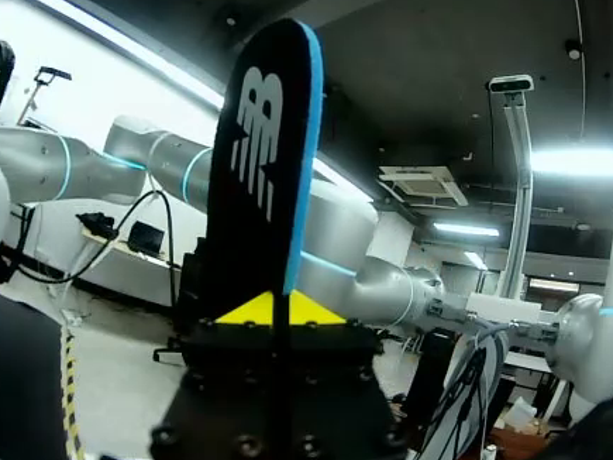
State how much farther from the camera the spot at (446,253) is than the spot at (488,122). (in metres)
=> 2.87 m
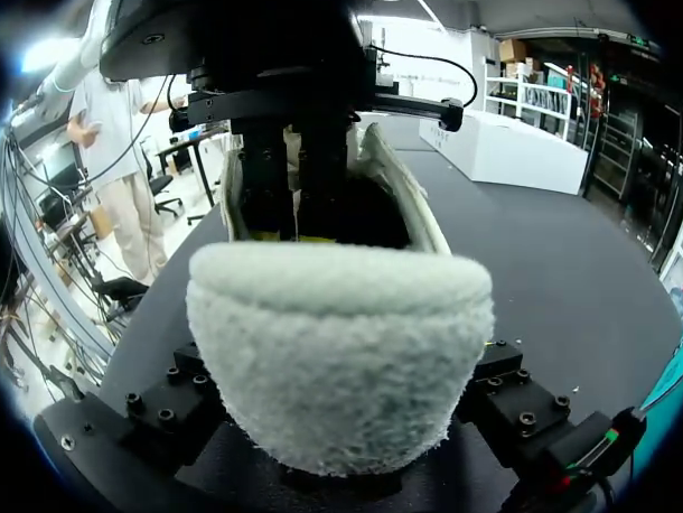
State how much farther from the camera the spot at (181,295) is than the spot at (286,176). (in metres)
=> 0.07 m
